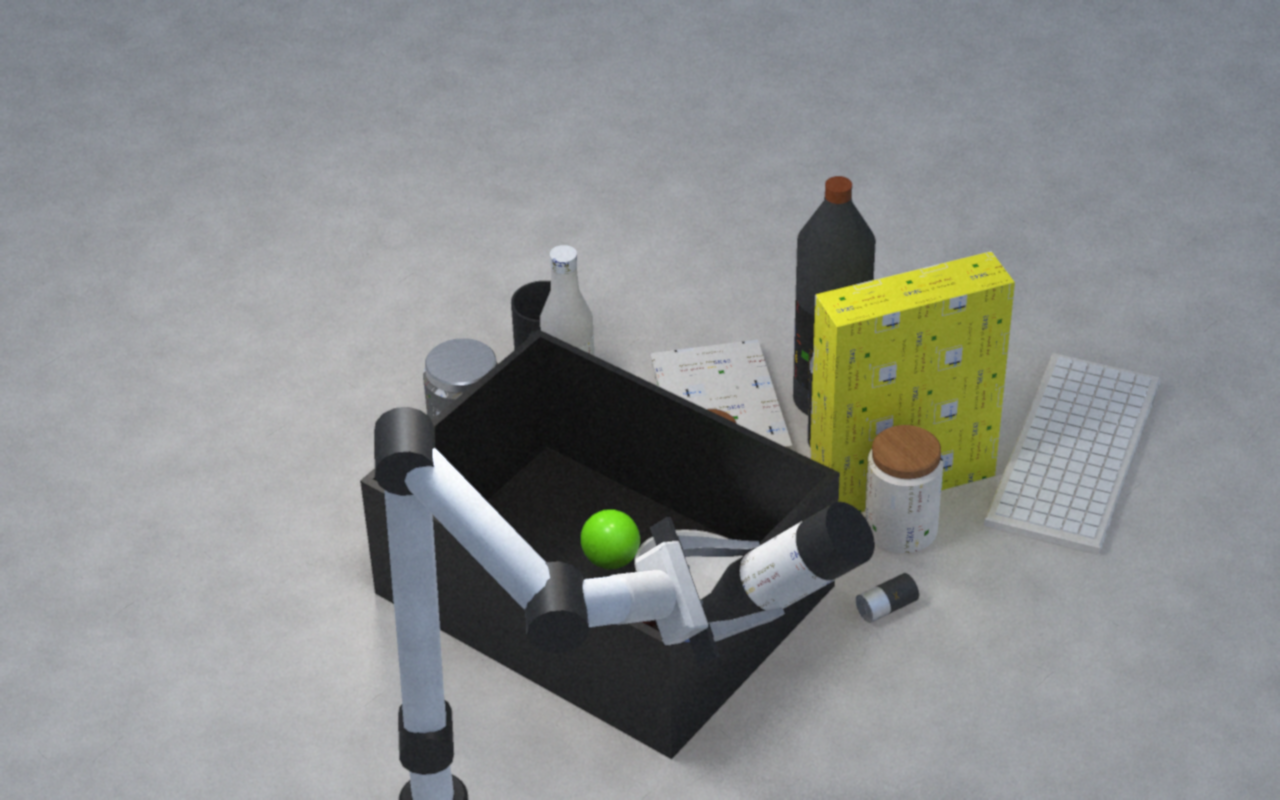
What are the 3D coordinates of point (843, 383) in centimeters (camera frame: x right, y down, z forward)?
(21.6, -1.8, 264.1)

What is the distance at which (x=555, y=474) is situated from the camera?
283.6 centimetres

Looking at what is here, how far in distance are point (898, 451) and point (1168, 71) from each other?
100.8cm

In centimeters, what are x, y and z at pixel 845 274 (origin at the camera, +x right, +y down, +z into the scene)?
(22.8, -13.9, 275.3)

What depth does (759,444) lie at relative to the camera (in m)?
2.627

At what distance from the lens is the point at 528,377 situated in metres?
2.774

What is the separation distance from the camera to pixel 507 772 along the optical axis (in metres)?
2.514

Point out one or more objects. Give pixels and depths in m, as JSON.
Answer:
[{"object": "jar", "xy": [904, 488], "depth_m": 2.661}, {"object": "bottle", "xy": [792, 564], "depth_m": 2.227}]

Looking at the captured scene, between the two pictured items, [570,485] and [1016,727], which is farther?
[570,485]

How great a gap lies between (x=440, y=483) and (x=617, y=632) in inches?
15.80

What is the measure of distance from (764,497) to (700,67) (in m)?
0.961

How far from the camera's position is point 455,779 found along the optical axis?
2464 mm

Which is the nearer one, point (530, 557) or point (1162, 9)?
point (530, 557)

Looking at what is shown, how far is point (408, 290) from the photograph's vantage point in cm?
309.4

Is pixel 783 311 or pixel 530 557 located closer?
pixel 530 557

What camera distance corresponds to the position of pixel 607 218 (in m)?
3.196

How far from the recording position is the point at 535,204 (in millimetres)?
3221

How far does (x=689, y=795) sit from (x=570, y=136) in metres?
1.138
